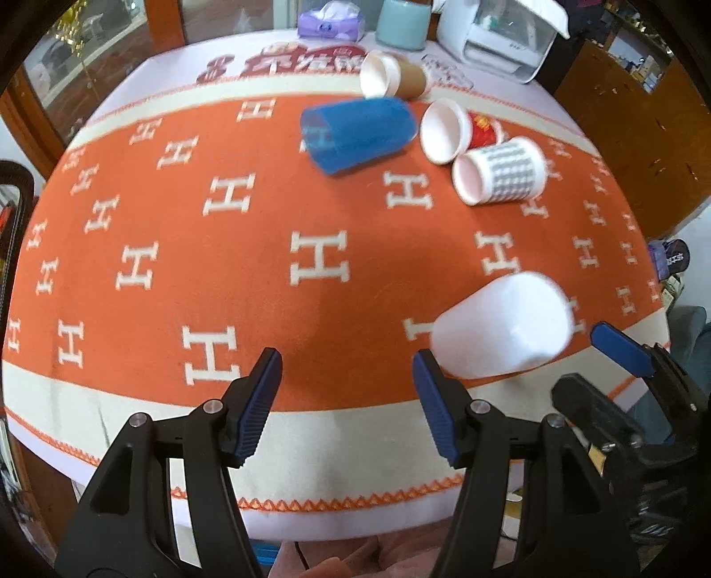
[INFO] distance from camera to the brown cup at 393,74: 0.273m
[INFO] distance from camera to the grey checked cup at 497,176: 0.220m
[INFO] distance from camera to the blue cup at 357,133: 0.226m
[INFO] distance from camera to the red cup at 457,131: 0.241m
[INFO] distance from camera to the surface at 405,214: 0.251m
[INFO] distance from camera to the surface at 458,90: 0.377m
